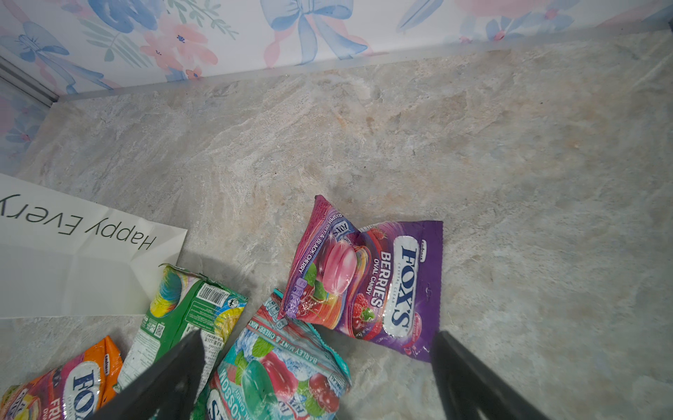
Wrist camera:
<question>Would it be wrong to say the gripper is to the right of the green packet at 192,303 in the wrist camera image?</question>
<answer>No.</answer>
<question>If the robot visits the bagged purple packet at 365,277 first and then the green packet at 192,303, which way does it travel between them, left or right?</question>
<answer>Left.</answer>
